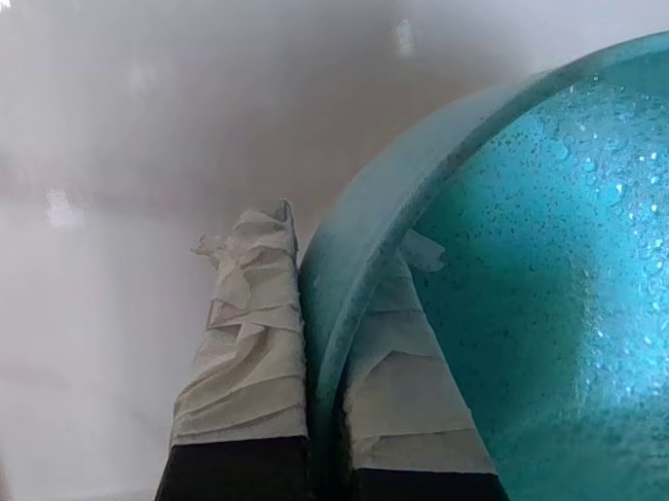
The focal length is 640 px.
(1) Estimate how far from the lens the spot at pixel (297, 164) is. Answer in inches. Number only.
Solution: 12.9
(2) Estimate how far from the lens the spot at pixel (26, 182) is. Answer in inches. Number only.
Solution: 12.5
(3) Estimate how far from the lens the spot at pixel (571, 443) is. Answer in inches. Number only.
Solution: 6.6
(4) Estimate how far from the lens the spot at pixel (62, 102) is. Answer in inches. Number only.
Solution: 11.8
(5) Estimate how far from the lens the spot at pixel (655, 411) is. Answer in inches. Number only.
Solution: 6.5
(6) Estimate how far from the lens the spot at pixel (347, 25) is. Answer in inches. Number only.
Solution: 11.3
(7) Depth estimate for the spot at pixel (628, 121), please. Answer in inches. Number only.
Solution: 5.6
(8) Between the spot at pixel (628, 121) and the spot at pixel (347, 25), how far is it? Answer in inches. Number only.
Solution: 6.8
